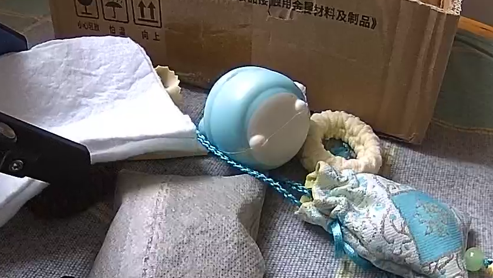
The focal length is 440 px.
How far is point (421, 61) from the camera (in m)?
0.187
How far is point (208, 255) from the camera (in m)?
0.150
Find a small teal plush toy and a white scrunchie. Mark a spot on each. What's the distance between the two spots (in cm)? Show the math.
Small teal plush toy: at (255, 118), depth ≈ 17.9 cm
White scrunchie: at (343, 126), depth ≈ 22.0 cm
Gap across the image ≈ 4.8 cm
Depth gap = 22.0 − 17.9 = 4.1 cm
Total distance = √(gap across the image² + depth gap²) = √(4.8² + 4.1²) = 6.3 cm
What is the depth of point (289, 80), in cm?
18.7
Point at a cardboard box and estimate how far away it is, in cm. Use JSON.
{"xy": [350, 12], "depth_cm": 19.0}
